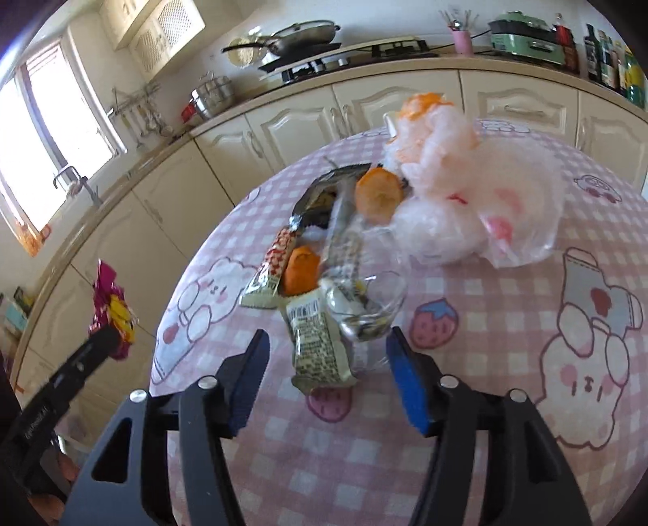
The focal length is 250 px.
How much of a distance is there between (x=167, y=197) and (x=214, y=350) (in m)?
1.138

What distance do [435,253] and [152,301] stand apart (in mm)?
1236

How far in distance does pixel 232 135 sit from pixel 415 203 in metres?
1.102

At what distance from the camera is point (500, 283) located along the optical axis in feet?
0.406

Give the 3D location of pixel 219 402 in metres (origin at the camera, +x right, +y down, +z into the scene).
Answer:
(-0.035, 0.043, 0.068)

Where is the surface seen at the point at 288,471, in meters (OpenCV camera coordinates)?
(-0.019, 0.101, 0.094)

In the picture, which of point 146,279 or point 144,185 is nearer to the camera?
point 144,185

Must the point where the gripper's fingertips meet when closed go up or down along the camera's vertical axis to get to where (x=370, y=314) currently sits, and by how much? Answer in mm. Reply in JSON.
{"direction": "up", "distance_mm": 18}

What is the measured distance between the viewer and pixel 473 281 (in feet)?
0.434

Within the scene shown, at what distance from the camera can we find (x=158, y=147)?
50.70 inches

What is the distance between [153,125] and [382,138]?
1777 mm

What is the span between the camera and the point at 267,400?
125mm

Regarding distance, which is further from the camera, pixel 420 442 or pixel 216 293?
pixel 216 293

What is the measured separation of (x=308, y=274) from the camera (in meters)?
0.171

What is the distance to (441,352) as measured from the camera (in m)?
0.113

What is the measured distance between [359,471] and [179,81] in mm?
2221

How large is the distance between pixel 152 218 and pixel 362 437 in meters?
1.205

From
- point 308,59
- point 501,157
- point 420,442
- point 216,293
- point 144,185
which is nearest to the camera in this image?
point 420,442

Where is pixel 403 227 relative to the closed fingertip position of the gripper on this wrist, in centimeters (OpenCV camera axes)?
(4.4, -6.2, 1.2)

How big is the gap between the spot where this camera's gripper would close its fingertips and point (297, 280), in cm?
5.5

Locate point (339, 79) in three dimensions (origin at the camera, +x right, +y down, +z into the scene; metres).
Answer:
(0.040, -0.605, 0.616)

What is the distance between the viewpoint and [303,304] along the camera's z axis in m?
0.114

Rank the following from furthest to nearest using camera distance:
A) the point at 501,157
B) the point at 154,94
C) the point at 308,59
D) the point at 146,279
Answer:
1. the point at 154,94
2. the point at 146,279
3. the point at 308,59
4. the point at 501,157

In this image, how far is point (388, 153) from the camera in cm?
18.5

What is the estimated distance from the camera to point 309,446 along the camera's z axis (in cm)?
10.2

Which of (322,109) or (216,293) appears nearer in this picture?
(216,293)

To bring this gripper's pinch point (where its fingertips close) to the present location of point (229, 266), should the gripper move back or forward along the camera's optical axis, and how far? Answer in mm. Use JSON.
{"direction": "forward", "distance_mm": 90}
